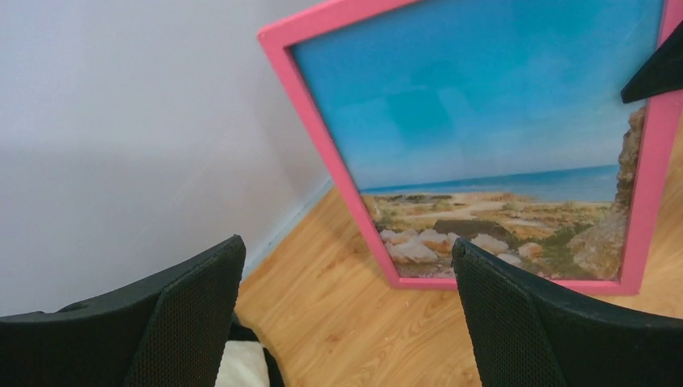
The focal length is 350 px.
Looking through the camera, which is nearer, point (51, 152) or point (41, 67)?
point (41, 67)

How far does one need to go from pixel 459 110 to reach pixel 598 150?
0.433 feet

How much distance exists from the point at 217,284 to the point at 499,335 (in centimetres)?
9.1

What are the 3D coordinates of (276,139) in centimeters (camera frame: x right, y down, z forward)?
(-13.1, -10.7, 64.3)

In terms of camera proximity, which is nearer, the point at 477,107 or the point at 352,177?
the point at 477,107

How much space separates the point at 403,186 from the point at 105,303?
1.132 feet

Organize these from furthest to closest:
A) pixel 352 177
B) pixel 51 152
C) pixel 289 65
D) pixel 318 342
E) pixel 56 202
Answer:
pixel 318 342
pixel 56 202
pixel 51 152
pixel 352 177
pixel 289 65

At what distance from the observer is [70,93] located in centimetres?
43.7

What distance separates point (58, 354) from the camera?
5.5 centimetres

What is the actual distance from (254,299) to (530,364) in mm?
692

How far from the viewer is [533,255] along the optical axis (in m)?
0.429

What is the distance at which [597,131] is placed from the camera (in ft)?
0.986

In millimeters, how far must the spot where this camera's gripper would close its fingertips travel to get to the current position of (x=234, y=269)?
47

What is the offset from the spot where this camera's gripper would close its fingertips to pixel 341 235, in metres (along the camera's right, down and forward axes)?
(-0.012, 0.058, 0.539)

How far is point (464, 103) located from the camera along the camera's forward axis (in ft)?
1.014

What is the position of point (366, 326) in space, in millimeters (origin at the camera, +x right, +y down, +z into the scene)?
(31, 217, 582)

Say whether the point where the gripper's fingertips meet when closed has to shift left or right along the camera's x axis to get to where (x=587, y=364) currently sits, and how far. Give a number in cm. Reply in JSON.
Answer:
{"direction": "right", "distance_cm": 4.5}

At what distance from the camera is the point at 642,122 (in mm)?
286

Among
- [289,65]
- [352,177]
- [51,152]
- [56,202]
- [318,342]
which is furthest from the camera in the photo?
[318,342]

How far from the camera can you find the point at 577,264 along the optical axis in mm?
422

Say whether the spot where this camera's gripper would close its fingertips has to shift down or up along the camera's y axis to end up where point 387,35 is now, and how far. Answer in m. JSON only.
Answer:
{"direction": "up", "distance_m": 0.146}

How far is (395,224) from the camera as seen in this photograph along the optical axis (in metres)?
0.451

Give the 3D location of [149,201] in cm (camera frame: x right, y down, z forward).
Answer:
(-32.4, 0.8, 56.5)

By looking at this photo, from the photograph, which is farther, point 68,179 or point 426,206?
point 68,179

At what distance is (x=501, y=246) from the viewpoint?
0.433 meters

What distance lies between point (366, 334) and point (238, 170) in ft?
1.195

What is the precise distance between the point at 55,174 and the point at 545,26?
1.952ft
